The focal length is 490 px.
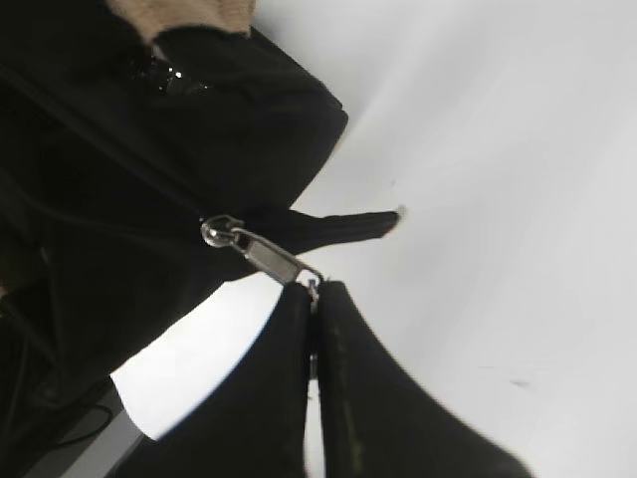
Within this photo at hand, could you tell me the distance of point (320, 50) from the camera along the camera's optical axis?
33.4 cm

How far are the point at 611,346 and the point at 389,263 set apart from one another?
18.0cm

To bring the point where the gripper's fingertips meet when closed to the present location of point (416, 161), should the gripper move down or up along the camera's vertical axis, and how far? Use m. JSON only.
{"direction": "up", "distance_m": 0.067}

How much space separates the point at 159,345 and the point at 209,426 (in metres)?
0.311

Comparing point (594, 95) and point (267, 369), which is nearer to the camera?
point (267, 369)

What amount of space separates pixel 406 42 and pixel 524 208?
145 mm

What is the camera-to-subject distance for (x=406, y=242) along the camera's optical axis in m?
0.352

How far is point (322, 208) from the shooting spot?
347 millimetres

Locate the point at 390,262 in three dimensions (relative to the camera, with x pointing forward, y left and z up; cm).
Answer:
(35.4, -5.1, -3.0)

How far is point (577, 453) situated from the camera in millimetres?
377

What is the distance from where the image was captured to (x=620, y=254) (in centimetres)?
36.1

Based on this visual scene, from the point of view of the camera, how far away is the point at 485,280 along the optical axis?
0.359 metres

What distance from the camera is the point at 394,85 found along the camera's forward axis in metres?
0.339

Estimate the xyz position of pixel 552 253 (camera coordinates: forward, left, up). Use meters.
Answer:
(0.359, -0.169, -0.024)

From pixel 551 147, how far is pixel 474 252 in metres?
0.092

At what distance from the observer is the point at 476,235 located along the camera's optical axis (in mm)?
354

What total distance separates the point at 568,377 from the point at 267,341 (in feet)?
1.164

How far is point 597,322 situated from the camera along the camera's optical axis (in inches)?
14.41

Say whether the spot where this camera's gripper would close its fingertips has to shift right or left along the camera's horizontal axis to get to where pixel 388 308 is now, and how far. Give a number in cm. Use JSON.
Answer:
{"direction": "right", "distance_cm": 5.1}

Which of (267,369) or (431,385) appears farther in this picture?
(431,385)

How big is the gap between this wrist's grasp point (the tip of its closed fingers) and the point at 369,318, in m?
0.244

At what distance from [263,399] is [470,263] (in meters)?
0.308

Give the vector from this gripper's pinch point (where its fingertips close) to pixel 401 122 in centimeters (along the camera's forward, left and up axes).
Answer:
(22.2, -5.8, 9.4)

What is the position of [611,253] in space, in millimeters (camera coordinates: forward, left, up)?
(361, -213, -24)
